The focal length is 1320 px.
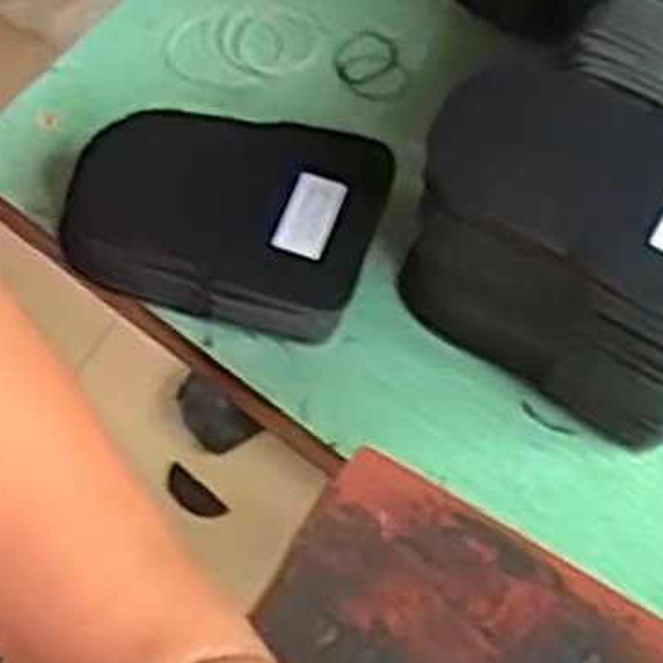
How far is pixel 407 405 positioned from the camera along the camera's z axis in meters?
0.59

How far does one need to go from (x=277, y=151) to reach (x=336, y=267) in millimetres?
63

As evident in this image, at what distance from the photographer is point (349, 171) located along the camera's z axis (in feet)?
1.95

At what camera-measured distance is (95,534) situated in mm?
385

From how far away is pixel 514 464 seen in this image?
580 millimetres

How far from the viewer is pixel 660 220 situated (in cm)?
49.7

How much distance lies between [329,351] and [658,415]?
0.15 meters

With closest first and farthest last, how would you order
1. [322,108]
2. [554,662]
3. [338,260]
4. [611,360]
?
[554,662] < [611,360] < [338,260] < [322,108]

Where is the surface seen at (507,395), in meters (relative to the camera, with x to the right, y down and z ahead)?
(0.078, 0.028, 0.592)

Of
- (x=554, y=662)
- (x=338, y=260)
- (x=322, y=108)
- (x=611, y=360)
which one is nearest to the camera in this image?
(x=554, y=662)

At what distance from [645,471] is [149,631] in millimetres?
277

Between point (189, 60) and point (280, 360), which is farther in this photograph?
point (189, 60)

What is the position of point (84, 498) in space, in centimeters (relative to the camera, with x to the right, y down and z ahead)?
(-7.3, 5.0, 38.7)

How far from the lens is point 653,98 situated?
0.54m

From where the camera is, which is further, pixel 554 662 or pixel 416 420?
pixel 416 420

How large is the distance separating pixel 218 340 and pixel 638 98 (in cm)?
21.0

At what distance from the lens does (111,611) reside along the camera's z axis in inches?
14.94

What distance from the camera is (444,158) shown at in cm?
50.8

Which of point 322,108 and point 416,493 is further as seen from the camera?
point 322,108

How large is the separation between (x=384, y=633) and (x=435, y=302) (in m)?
0.17

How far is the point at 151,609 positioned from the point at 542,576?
160 mm

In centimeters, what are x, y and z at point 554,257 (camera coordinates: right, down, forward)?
(8.2, -2.8, 49.5)

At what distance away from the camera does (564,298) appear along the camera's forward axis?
1.674ft
